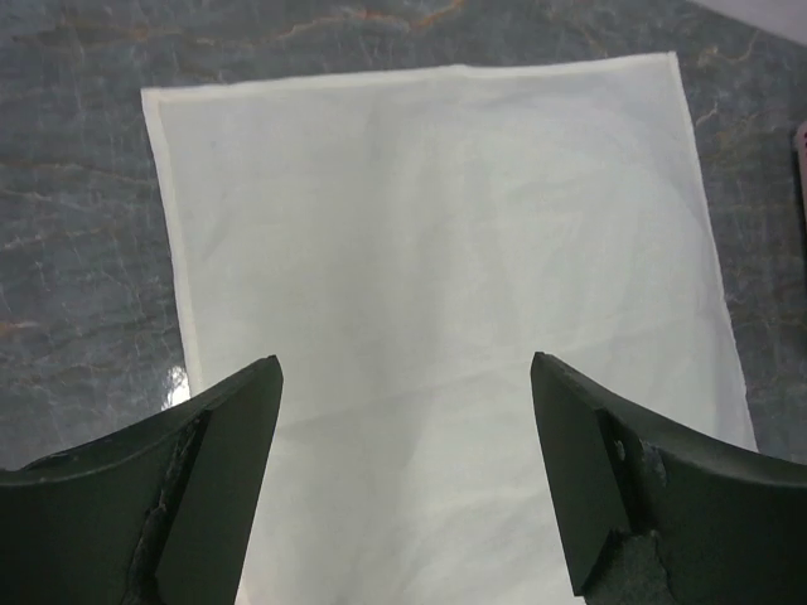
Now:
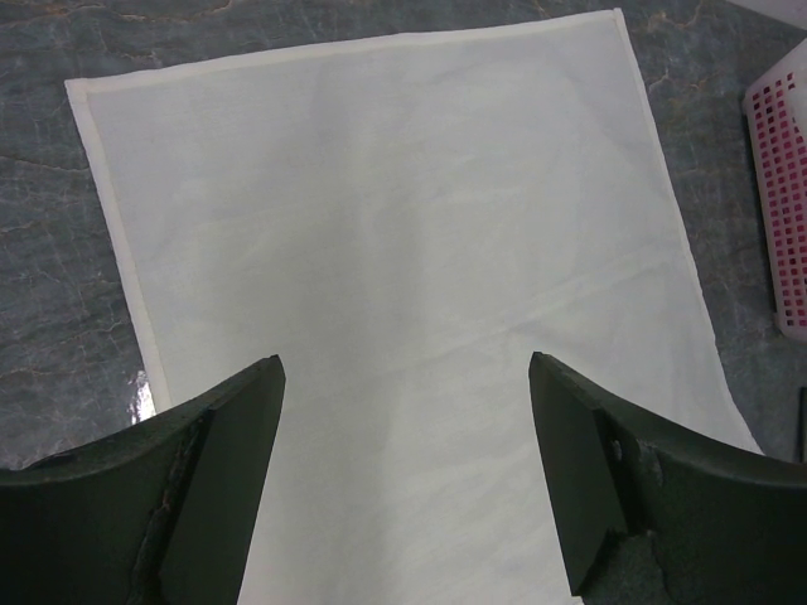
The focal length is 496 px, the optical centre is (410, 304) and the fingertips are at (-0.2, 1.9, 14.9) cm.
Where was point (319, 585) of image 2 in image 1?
[334, 598]
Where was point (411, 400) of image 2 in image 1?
[437, 420]
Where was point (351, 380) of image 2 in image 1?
[379, 393]
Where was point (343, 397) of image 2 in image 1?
[370, 410]
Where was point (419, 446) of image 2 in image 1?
[441, 467]
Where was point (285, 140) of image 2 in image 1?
[337, 159]
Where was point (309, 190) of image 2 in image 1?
[357, 207]
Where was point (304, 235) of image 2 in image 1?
[348, 248]
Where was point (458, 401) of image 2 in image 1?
[483, 426]
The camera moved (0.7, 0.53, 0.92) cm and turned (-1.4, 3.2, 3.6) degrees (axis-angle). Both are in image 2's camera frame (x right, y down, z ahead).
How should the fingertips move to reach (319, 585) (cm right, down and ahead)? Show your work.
In image 1: (334, 598)
Lens distortion: small
Without the rotation = (334, 598) rotated by (1.4, -3.2, -3.6) degrees = (325, 589)
Parallax in x = 325 - 319 = 6 px, too small to triangulate
Depth ≈ 33.5 cm
Right of the camera ≈ -6.2 cm
Down from the camera ≈ 19.2 cm
Offset = (right, down, depth) - fingertips = (-6.2, 19.2, 33.5) - (-0.2, 1.9, 14.9) = (-6.0, 17.3, 18.6) cm
Between the fingers? no
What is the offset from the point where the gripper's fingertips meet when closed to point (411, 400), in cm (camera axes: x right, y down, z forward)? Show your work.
In image 1: (437, 420)
Lens distortion: small, but the point shifts too little to triangulate reliably
Depth ≈ 36.9 cm
Right of the camera = (x - centre x) * depth / focal length = (411 - 410) * 36.9 / 496 = 0.1 cm
Down from the camera = (y - centre y) * depth / focal length = (400 - 304) * 36.9 / 496 = 7.1 cm
Offset = (right, down, depth) - fingertips = (0.1, 7.1, 36.9) - (-0.2, 1.9, 14.9) = (0.3, 5.2, 22.0) cm
Between the fingers? no
